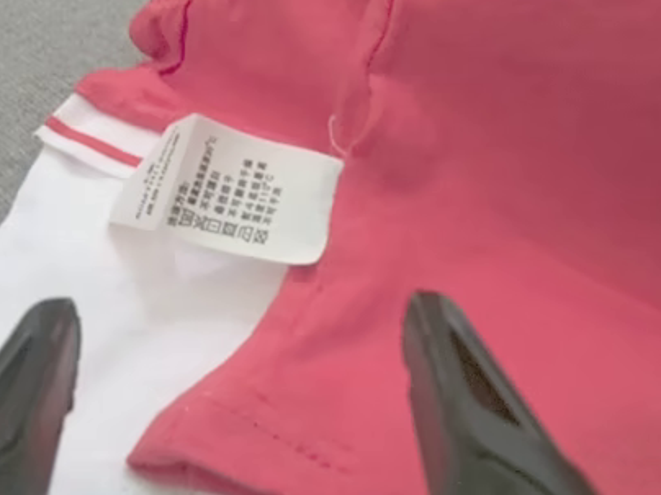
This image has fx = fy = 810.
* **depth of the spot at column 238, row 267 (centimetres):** 16.6
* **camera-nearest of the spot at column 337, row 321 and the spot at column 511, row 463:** spot at column 511, row 463
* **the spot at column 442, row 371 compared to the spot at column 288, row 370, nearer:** spot at column 442, row 371
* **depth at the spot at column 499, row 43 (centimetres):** 16.4
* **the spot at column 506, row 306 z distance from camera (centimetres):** 15.7
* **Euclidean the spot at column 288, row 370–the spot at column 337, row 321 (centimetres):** 1.5
